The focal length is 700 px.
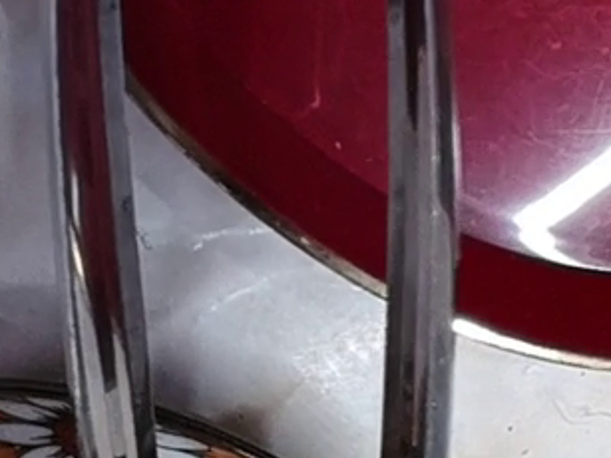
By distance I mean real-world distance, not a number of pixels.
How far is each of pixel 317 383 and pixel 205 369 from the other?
0.024 metres

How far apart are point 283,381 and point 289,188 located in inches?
2.12

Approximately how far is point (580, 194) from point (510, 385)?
4.7 centimetres

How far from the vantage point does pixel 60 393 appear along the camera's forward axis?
12.4cm

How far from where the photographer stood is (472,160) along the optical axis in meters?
0.131

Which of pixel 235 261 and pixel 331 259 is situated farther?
pixel 235 261

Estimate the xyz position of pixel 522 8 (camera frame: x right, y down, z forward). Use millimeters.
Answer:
(40, -40, 121)

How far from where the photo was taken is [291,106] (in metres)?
0.124

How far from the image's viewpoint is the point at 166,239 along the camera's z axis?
0.443 ft

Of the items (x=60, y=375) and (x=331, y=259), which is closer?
(x=331, y=259)

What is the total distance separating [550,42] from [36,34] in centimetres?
9.6

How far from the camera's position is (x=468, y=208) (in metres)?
0.134

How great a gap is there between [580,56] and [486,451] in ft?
0.308

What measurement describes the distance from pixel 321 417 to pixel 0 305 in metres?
0.073

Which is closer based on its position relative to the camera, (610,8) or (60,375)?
(610,8)

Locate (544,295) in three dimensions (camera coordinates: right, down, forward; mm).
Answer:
(46, 13, 130)

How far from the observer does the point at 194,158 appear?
101mm

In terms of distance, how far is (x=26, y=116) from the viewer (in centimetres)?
12.4

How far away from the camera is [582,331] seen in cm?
12.5

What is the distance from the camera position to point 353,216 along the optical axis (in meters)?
0.119

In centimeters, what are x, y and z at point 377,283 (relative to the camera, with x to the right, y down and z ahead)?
(1.1, 0.9, 11.1)
